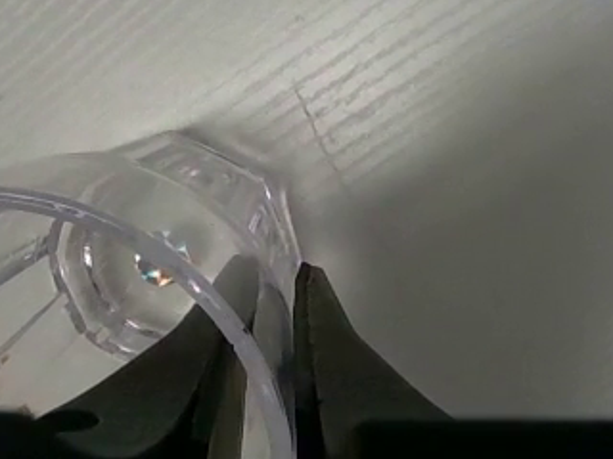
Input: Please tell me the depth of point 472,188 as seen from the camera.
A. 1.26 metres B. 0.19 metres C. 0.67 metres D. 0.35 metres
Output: B
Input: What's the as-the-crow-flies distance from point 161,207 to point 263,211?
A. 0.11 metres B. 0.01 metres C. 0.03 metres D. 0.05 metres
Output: C
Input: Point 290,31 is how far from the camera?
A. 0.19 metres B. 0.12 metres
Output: A
